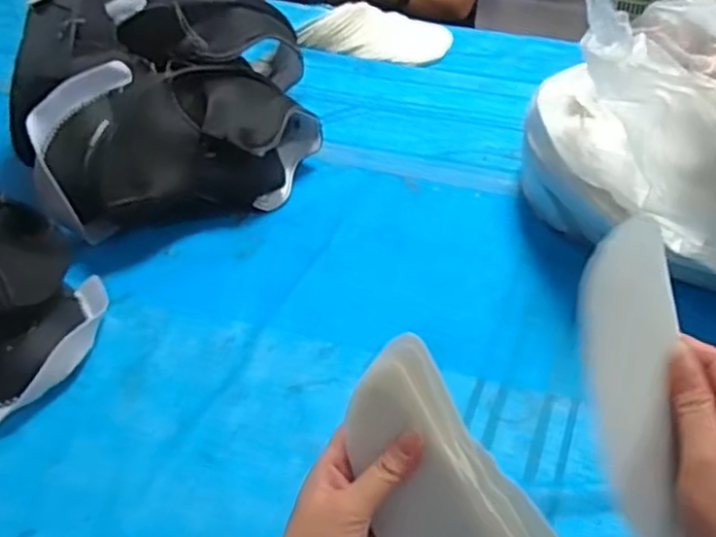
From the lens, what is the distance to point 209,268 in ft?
2.286

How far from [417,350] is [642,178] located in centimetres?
29.1

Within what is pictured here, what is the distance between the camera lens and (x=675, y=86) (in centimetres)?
50.5

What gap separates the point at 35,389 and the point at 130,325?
0.097 metres

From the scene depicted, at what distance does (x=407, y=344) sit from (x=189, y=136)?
430 mm

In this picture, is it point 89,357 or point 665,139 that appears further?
point 89,357

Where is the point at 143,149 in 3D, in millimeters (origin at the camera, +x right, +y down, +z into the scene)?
(-206, -115, 701)

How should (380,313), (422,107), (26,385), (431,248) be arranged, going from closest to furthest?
1. (26,385)
2. (380,313)
3. (431,248)
4. (422,107)

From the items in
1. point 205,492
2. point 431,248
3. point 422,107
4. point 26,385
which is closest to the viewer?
point 205,492

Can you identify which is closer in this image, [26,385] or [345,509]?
[345,509]

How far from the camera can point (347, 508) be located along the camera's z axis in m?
0.353

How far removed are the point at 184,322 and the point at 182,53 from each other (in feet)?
1.286

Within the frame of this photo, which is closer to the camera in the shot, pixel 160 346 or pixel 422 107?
pixel 160 346

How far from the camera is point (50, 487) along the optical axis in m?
0.506

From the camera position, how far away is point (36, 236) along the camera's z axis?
694mm

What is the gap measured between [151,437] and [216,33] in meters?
0.551

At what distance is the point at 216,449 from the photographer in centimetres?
52.1

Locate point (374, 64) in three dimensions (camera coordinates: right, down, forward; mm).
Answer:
(28, -308, 1064)

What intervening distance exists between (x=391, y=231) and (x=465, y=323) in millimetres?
154

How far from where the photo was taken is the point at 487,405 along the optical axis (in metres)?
0.536

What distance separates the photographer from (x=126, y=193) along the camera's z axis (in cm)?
69.4

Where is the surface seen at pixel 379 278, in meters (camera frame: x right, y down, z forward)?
(0.022, 0.010, 0.667)

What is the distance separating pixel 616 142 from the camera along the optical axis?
0.608m
